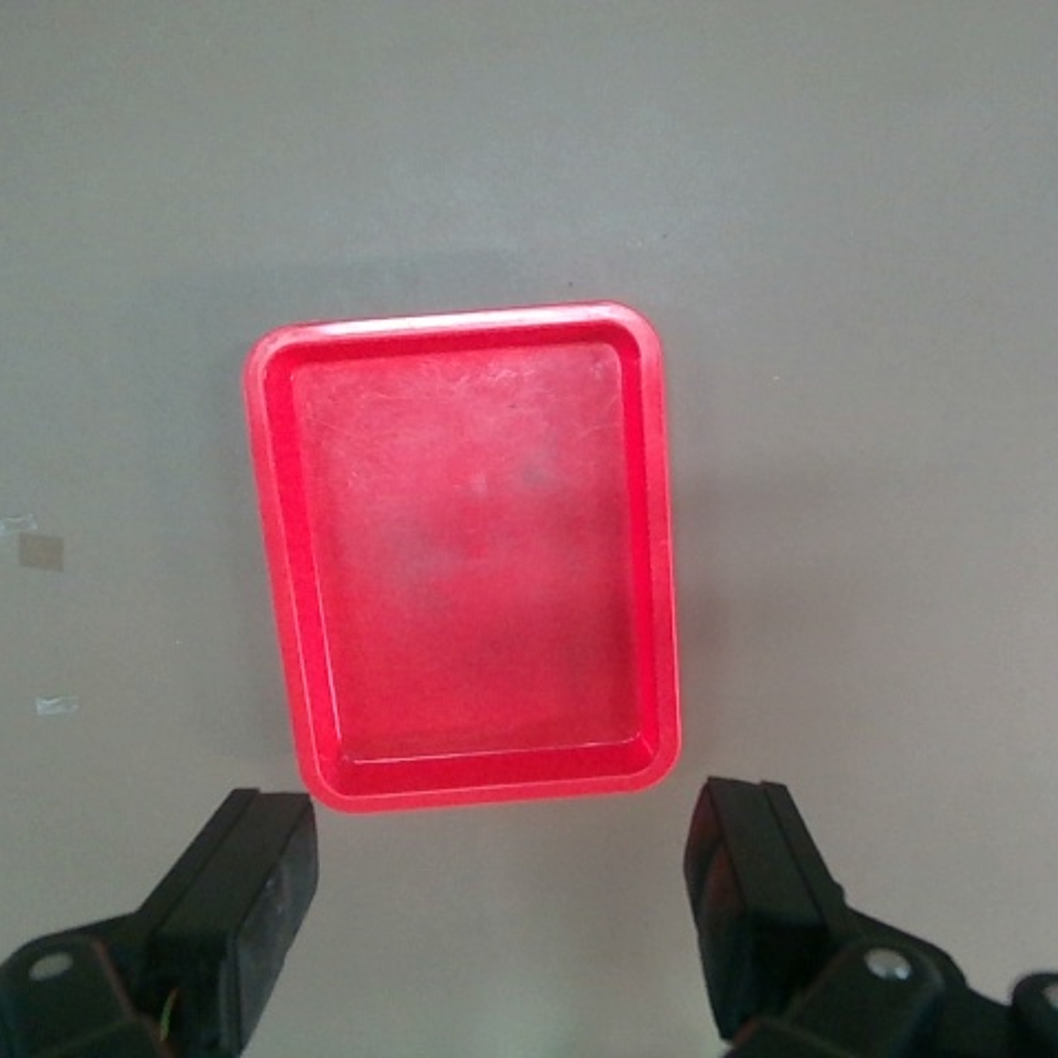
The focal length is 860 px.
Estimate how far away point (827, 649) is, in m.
0.610
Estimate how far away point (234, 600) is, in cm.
59.2
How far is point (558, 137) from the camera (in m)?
0.537
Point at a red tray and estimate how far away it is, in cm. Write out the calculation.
Location: (461, 468)
Edges: (448, 316), (484, 802)
Apparent size = sqrt((484 - 448)**2 + (802 - 316)**2) = 487 px
Physical size ~ 33.1 cm
Distance = focal length * physical size / apparent size = 860 * 33.1 / 487 = 58.5 cm
